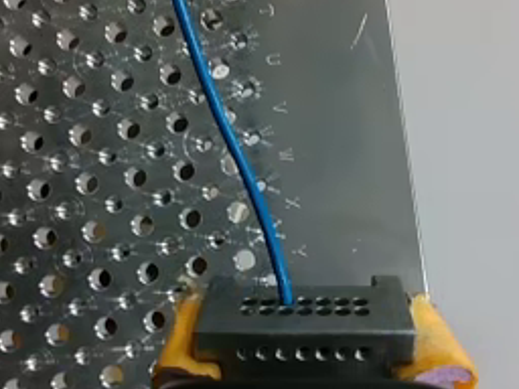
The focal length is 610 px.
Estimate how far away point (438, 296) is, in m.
0.26
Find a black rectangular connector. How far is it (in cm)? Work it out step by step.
Position in the image: (341, 335)
Edges: (197, 327), (412, 327)
Size in pixels = 412 - 197 = 215 px
Actual size ≈ 4.3 cm
Distance = focal length × actual size / size in pixels = 610 × 4.3 / 215 = 12.2 cm
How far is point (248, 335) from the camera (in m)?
0.12
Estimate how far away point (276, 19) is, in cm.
25.5
